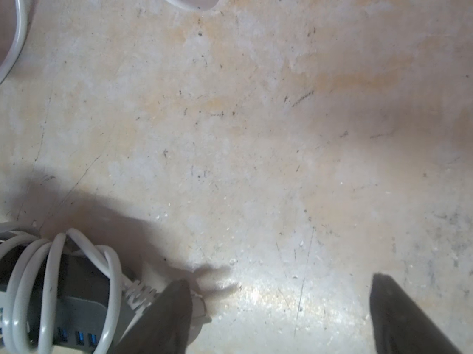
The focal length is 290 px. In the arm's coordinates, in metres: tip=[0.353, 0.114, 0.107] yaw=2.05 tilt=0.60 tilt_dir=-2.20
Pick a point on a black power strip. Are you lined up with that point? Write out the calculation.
Black power strip: pixel (83, 285)
Spot straight below the gripper: (321, 234)
Error right in the image ~ -0.161 m
Error up in the image ~ -0.038 m
Image right, in the arm's axes = (cos(yaw), sin(yaw)) = (cos(2.05), sin(2.05)) = (-0.461, 0.887)
Image up, in the arm's axes = (-sin(yaw), cos(yaw)) = (-0.887, -0.461)
Move = error right * image right + error up * image up = -0.161 * (-0.461, 0.887) + (-0.038) * (-0.887, -0.461) = (0.108, -0.125) m
New position = tip + move = (0.353, 0.114) + (0.108, -0.125) = (0.461, -0.011) m
Length of the move = sqrt(0.108**2 + (-0.125)**2) = 0.165 m
Lined up (within 0.02 m)? 0.165 >= 0.02, so no
